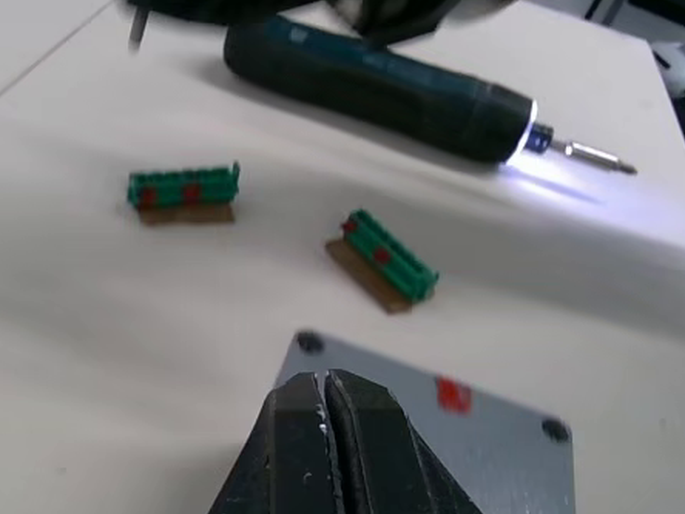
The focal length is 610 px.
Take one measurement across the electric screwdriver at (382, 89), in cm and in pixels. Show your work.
True span ≈ 24.0 cm
Endpoints: (226, 40), (635, 170)
Apparent span = √((635 - 226)² + (170 - 40)²) = 429 px
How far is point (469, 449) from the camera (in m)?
0.144
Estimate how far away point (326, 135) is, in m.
0.313
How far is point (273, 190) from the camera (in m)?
0.273
